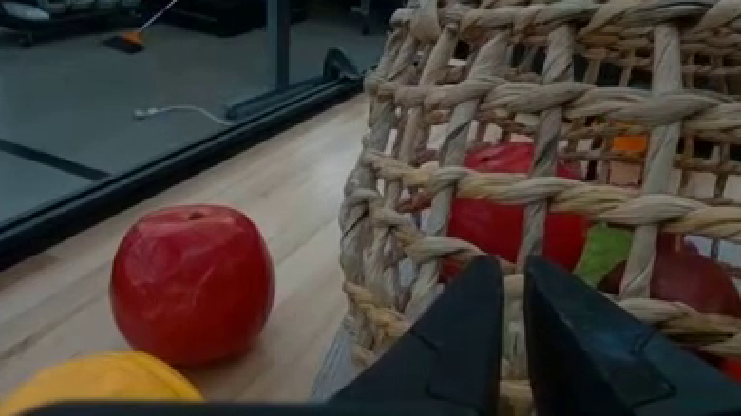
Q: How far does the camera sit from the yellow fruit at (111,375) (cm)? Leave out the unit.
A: 21.0
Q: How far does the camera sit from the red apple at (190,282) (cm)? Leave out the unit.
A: 30.2
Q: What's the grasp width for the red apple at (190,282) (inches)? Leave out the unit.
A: 3.1
